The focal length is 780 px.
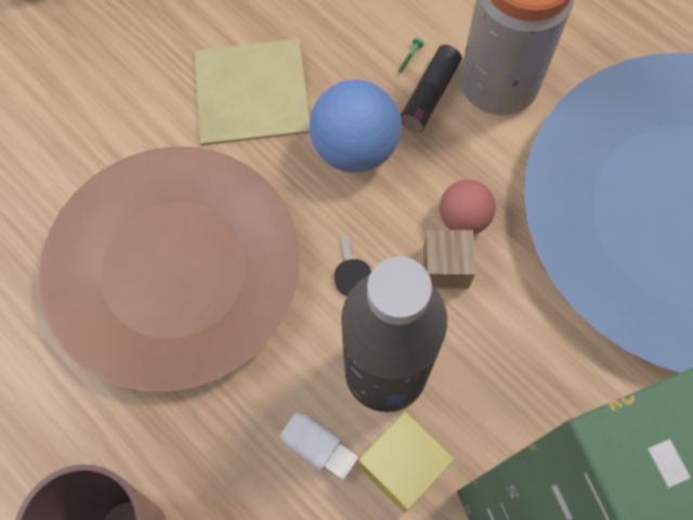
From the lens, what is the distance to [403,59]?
0.625 meters

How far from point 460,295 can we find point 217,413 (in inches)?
7.38

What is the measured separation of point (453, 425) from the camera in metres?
0.524

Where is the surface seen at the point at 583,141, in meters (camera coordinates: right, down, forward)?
(0.176, -0.088, 0.585)

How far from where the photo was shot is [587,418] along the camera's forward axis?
23.8 cm

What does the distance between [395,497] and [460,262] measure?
16.0cm

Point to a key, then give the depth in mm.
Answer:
(349, 270), 559 mm

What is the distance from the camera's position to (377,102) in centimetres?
53.9

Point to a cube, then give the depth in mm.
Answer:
[449,258], 531 mm

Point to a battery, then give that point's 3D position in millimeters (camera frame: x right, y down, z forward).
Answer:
(430, 88), at (63, -129, 591)

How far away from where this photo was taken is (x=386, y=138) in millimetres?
543

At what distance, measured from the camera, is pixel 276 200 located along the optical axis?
0.565 m

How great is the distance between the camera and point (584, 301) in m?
0.532

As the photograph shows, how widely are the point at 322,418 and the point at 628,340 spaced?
0.211 m

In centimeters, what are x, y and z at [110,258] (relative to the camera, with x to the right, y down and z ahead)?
(-17.0, -0.1, 56.4)

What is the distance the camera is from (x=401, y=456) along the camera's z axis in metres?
0.476

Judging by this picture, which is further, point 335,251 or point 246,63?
point 246,63

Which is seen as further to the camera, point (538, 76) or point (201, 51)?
point (201, 51)

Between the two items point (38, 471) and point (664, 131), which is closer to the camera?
point (38, 471)

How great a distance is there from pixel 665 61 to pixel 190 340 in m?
0.411

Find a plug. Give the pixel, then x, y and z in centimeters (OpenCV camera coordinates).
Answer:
(317,445), at (-1.9, 12.0, 50.7)
